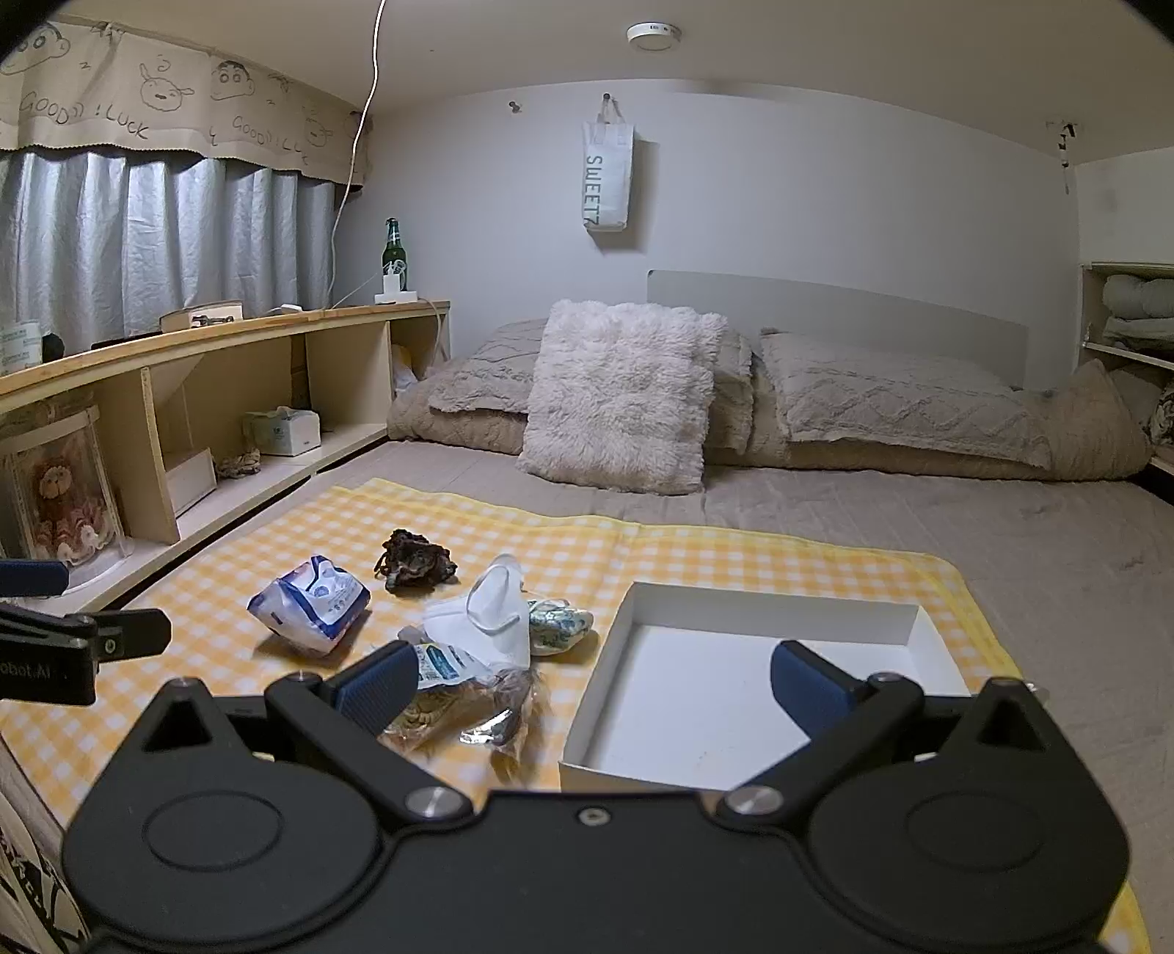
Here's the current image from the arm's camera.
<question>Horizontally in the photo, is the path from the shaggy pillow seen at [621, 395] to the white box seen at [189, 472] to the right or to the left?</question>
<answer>Left</answer>
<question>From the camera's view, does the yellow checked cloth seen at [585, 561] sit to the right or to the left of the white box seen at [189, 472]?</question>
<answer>Right</answer>
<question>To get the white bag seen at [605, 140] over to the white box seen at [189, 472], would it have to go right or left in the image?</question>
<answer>Left</answer>
